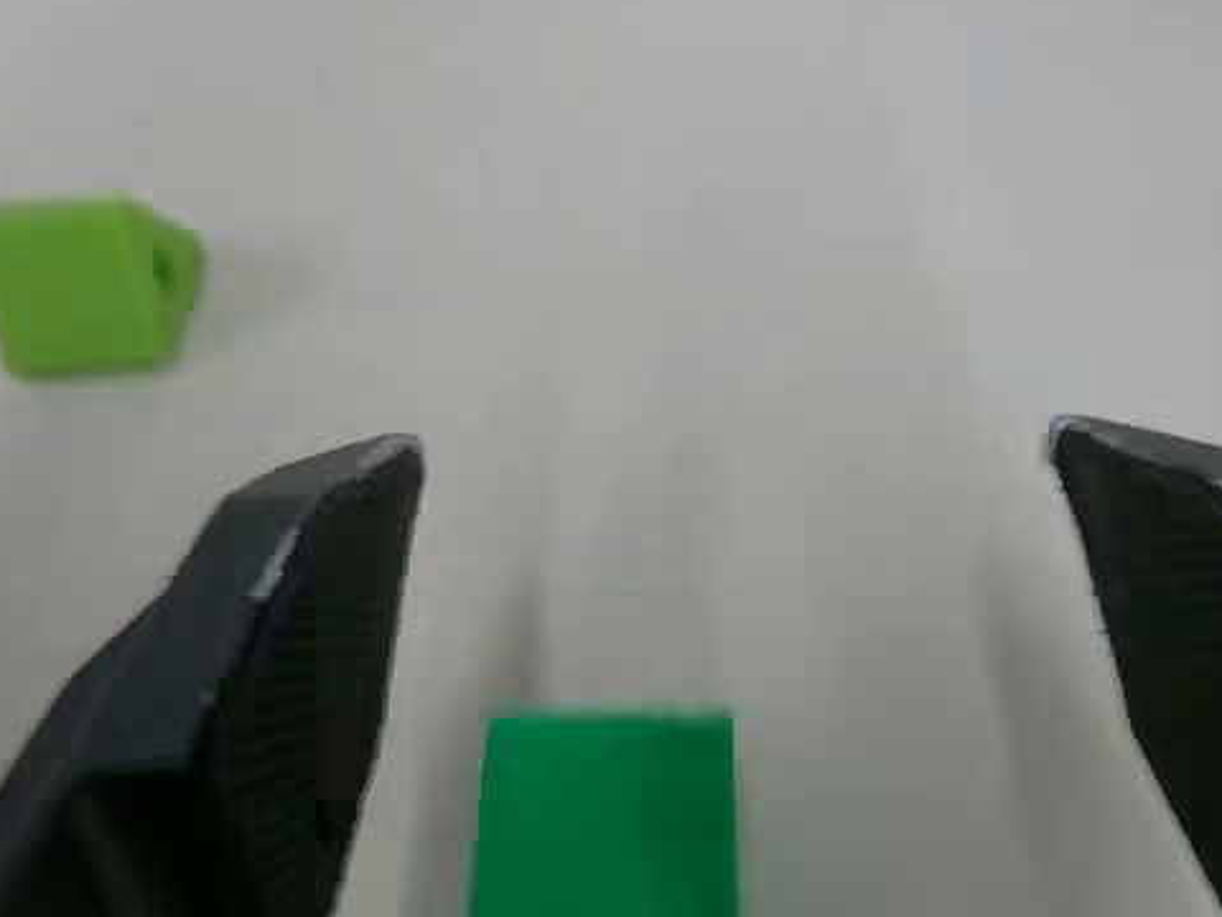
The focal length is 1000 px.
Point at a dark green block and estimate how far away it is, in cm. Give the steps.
Position in the image: (604, 846)
Opposite edges: (472, 857), (737, 857)
Size in the image = 737 - 472 = 265 px
Actual size: about 2.9 cm
Distance from the camera = focal length * actual size / size in the image = 1000 * 2.9 / 265 = 10.9 cm
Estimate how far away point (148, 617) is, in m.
0.064
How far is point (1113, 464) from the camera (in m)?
0.088
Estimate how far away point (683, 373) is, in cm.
17.0
